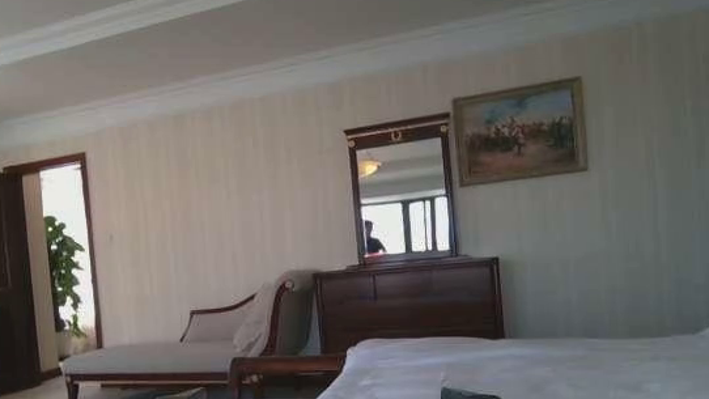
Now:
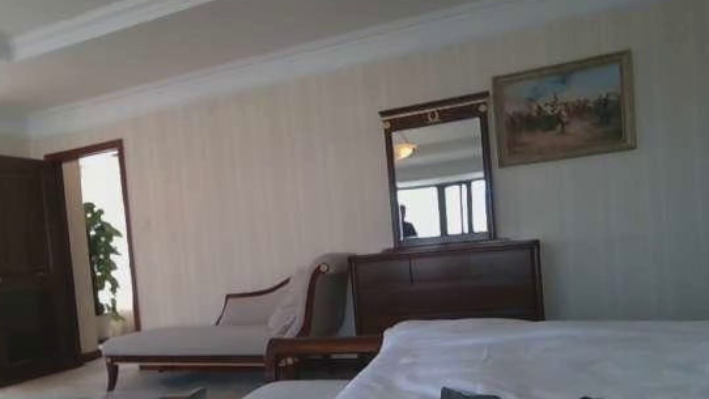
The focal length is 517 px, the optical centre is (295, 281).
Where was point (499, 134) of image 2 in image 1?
[459, 154]
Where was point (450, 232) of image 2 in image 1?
[414, 248]
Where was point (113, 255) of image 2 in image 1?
[74, 270]
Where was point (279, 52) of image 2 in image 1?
[245, 70]
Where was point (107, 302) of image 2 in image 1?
[68, 318]
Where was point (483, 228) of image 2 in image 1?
[445, 245]
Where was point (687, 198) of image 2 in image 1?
[635, 218]
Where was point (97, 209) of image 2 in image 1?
[58, 223]
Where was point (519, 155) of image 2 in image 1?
[479, 174]
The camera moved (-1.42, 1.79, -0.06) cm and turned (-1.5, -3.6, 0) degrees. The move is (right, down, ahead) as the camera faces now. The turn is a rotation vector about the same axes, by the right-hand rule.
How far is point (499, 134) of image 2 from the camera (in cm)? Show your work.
Same point in image 1: (459, 154)
Lens distortion: small
With the camera's turn undone = (459, 154) rotated by (1.5, 3.6, 0) degrees = (497, 137)
Parallax in y = 137 - 134 = 3 px, too small to triangulate
Depth ≈ 342.4 cm
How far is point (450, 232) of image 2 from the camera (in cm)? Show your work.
Same point in image 1: (414, 248)
Lens distortion: small
With the camera's turn undone = (414, 248) rotated by (1.5, 3.6, 0) degrees = (449, 234)
Parallax in y = 234 - 232 = 2 px, too small to triangulate
Depth ≈ 356.6 cm
